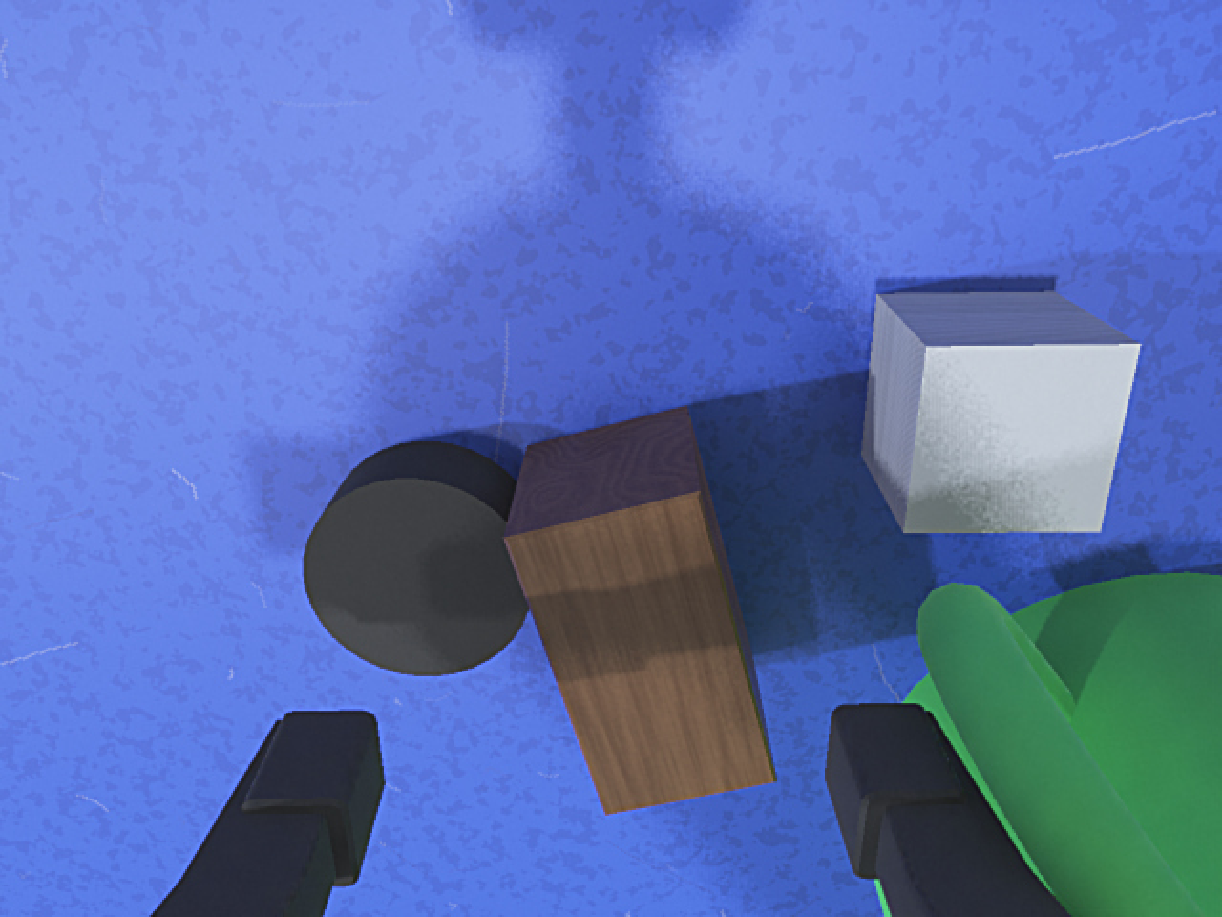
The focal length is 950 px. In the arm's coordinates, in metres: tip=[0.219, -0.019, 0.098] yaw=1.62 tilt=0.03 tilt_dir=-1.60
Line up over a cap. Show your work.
Cap: at (417, 560)
Where the gripper would land: (607, 670)
Offset right in the picture ~ -0.028 m
Offset up in the picture ~ 0.007 m
Picture right, in the arm's axes = (cos(yaw), sin(yaw)) = (cos(1.62), sin(1.62)) = (-0.049, 0.999)
Picture up, in the arm's axes = (-sin(yaw), cos(yaw)) = (-0.999, -0.049)
Move = offset right * picture right + offset up * picture up = -0.028 * (-0.049, 0.999) + 0.007 * (-0.999, -0.049) = (-0.006, -0.028) m
Target = tip + move = (0.219, -0.019) + (-0.006, -0.028) = (0.213, -0.047) m
Distance to move = sqrt((-0.006)**2 + (-0.028)**2) = 0.029 m
Already lined up (within 0.02 m)? 0.029 >= 0.02, so no
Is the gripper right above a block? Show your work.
Block: at (640, 612)
Where the gripper would land: (607, 670)
Offset right in the picture ~ 0.004 m
Offset up in the picture ~ 0.009 m
Picture right, in the arm's axes = (cos(yaw), sin(yaw)) = (cos(1.62), sin(1.62)) = (-0.049, 0.999)
Picture up, in the arm's axes = (-sin(yaw), cos(yaw)) = (-0.999, -0.049)
Move = offset right * picture right + offset up * picture up = 0.004 * (-0.049, 0.999) + 0.009 * (-0.999, -0.049) = (-0.009, 0.004) m
Target = tip + move = (0.219, -0.019) + (-0.009, 0.004) = (0.210, -0.015) m
Distance to move = sqrt((-0.009)**2 + 0.004**2) = 0.010 m
Lined up (within 0.02 m)? 0.010 < 0.02, so yes
